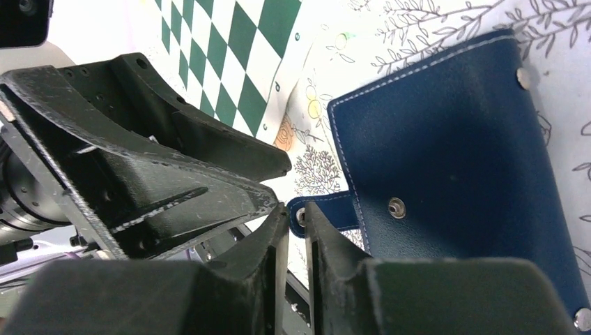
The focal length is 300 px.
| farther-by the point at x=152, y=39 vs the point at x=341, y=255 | 369 millimetres |
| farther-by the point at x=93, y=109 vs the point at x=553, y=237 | 49 millimetres |
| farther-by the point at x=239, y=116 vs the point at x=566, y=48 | 176 millimetres |
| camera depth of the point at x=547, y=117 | 92 millimetres |
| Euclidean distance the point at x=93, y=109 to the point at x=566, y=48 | 178 millimetres |
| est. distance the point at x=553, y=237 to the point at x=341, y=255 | 63 millimetres |
